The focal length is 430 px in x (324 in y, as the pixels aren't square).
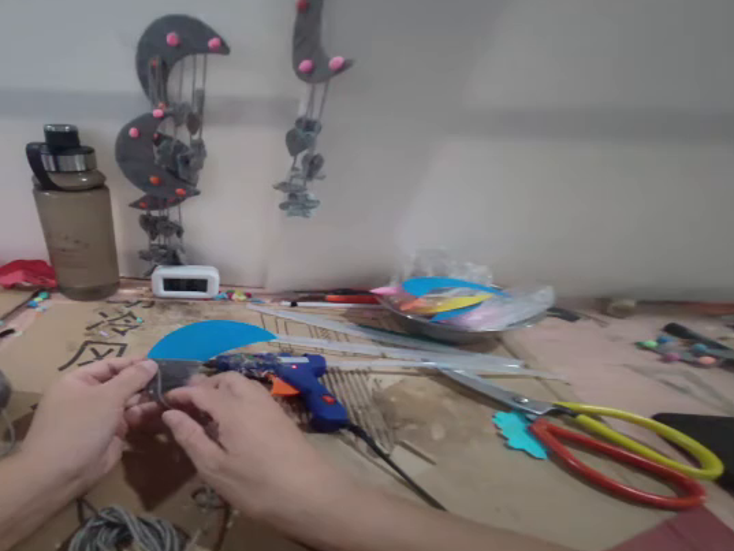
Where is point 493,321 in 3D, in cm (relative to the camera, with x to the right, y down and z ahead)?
(11.7, 6.3, 50.0)

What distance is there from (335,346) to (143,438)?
0.818 feet

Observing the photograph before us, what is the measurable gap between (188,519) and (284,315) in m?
0.330

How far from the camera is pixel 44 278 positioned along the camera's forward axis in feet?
1.538

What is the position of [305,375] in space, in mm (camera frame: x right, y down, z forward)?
(-48, 113, 374)

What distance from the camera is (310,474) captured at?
0.724 feet

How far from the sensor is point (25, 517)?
0.163m

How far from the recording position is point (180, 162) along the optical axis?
418 mm

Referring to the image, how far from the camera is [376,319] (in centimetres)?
55.6

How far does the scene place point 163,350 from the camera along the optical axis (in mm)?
283

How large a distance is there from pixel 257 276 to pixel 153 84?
0.301 metres

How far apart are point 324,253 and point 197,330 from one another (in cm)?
29.5

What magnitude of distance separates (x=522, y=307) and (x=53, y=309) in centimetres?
51.2

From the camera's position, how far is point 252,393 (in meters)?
0.262

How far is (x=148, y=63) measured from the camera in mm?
393

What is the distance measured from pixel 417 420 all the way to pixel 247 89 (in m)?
0.437

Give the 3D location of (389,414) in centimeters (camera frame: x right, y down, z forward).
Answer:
(2.0, 15.5, 38.2)

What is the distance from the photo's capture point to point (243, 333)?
12.23 inches
